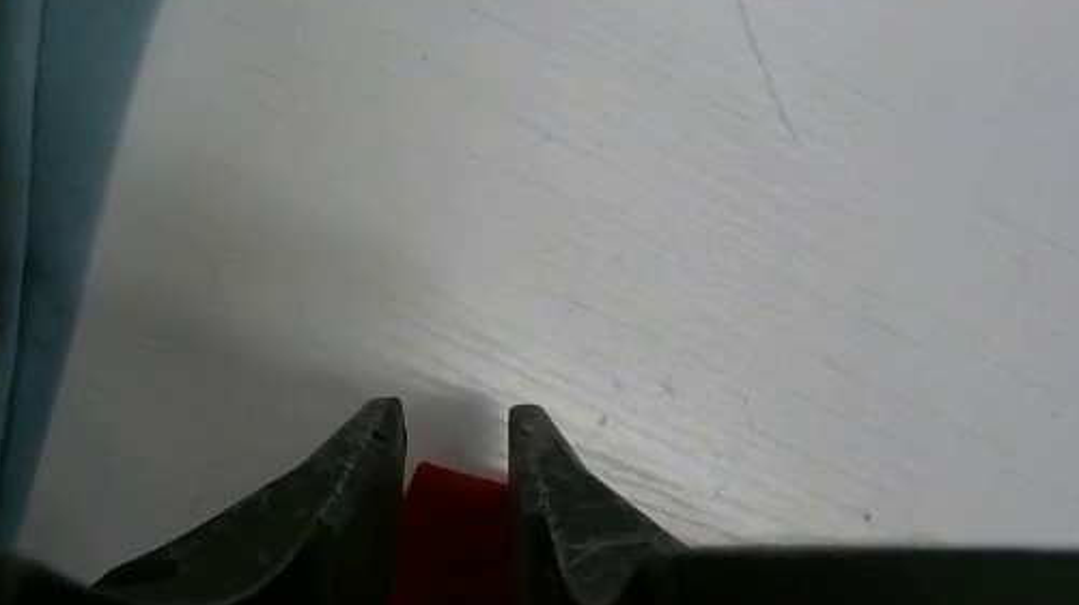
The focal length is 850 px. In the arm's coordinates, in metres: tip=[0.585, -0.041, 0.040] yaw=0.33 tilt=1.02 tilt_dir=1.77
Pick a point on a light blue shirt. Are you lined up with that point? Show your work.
Light blue shirt: pixel (80, 61)
Going straight down, the gripper lands at: (435, 422)
Error right in the image ~ -0.068 m
Error up in the image ~ 0.064 m
Image right, in the arm's axes = (cos(yaw), sin(yaw)) = (cos(0.33), sin(0.33)) = (0.946, 0.324)
Image up, in the arm's axes = (-sin(yaw), cos(yaw)) = (-0.324, 0.946)
Move = error right * image right + error up * image up = -0.068 * (0.946, 0.324) + 0.064 * (-0.324, 0.946) = (-0.085, 0.039) m
New position = tip + move = (0.585, -0.041) + (-0.085, 0.039) = (0.500, -0.002) m
Length of the move = sqrt((-0.085)**2 + 0.039**2) = 0.094 m
Lined up (within 0.02 m)? 0.094 >= 0.02, so no
